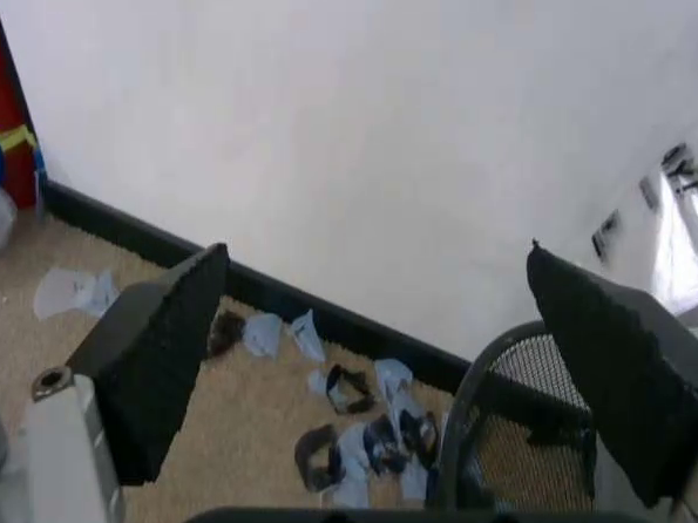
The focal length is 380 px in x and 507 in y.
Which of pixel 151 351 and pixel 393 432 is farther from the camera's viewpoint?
pixel 393 432

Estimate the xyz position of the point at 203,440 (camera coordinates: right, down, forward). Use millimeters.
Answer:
(-164, 151, 429)

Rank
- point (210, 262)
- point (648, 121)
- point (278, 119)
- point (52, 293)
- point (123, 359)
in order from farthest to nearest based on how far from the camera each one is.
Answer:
point (52, 293)
point (278, 119)
point (648, 121)
point (210, 262)
point (123, 359)

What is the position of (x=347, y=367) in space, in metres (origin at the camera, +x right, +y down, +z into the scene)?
(-0.001, 0.107, 0.515)

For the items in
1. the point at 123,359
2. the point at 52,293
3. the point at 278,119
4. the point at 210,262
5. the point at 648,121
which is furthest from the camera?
the point at 52,293

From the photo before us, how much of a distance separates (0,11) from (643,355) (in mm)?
635

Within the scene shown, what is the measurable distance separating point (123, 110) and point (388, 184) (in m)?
0.329

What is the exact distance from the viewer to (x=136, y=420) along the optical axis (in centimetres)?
8.0

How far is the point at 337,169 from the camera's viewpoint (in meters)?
0.417

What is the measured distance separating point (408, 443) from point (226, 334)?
257 millimetres

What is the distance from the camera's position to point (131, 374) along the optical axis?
0.078 metres

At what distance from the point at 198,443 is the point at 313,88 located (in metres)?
0.316

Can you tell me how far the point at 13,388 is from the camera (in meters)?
0.421

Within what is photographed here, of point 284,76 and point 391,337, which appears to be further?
point 391,337

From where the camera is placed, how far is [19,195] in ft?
1.807

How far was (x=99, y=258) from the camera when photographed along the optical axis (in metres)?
0.544

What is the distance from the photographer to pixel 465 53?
0.332m

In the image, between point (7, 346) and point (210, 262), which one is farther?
point (7, 346)

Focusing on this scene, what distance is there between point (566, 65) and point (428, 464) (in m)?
0.344

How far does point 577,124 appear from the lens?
334mm

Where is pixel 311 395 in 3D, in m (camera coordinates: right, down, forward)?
(-0.047, 0.127, 0.485)

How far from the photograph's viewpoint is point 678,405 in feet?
0.240

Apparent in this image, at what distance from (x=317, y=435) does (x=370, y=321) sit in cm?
12.7
